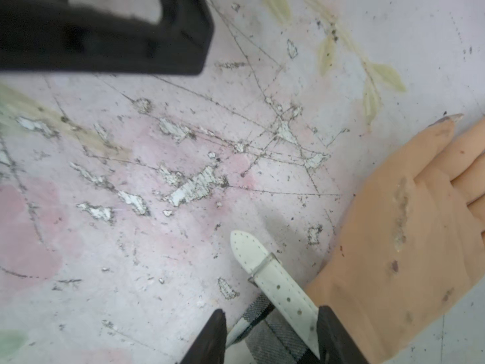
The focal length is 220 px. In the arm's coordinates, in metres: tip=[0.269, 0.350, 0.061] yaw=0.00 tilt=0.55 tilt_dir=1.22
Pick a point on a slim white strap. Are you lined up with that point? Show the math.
Slim white strap: pixel (260, 262)
Spot straight below the gripper: (255, 284)
Gap right in the picture ≈ -0.002 m
Gap up in the picture ≈ 0.021 m
Picture right, in the arm's axes = (cos(yaw), sin(yaw)) = (cos(0.00), sin(0.00)) = (1.000, 0.000)
Picture up, in the arm's axes = (-sin(yaw), cos(yaw)) = (0.000, 1.000)
Move = gap right × picture right + gap up × picture up = -0.002 × (1.000, 0.000) + 0.021 × (0.000, 1.000) = (-0.002, 0.021) m
Target = tip + move = (0.269, 0.350) + (-0.002, 0.021) = (0.267, 0.371) m
Length of the move = √((-0.002)² + 0.021²) = 0.021 m
Lined up (within 0.02 m)? 0.021 ≥ 0.02, so no
